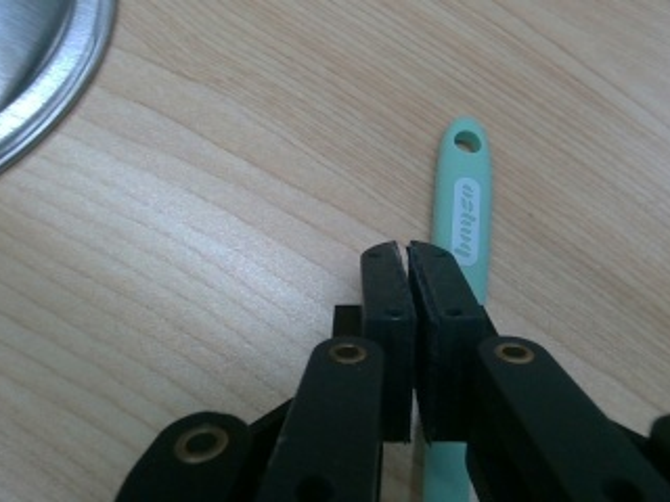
Of the spot at pixel column 371, row 388 and the wooden table near column 239, row 260, the lower depth value goes to the spot at pixel column 371, row 388.
Along the camera's viewing axis, the spot at pixel column 658, row 130 is 14 centimeters out.
The distance between the lens and the mint-green handle near column 465, row 210 is 12 centimeters.
The estimated depth of the spot at pixel column 269, row 312 from the camera is 11 centimeters.
In this image, the depth of the spot at pixel column 294, row 295 is roughly 11 centimeters.
The spot at pixel column 273, row 260 has a depth from the camera of 12 centimeters.
The spot at pixel column 88, row 206 lies at roughly 12 centimeters from the camera.
The distance from the camera to the spot at pixel column 616, row 411 is 11 centimeters.
